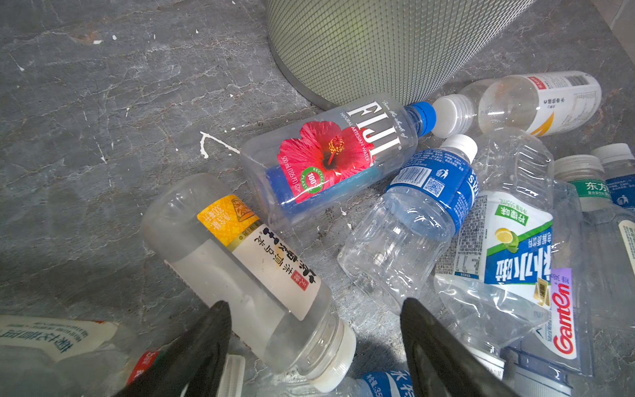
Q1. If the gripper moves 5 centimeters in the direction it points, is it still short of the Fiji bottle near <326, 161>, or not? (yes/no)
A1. yes

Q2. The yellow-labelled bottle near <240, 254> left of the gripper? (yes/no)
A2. yes

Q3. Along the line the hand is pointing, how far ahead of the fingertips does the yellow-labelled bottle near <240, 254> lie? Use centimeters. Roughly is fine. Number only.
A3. 4

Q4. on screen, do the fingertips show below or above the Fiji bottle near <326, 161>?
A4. below

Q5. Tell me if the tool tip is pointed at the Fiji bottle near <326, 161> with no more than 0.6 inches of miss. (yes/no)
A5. no

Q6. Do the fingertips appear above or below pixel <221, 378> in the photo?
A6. above

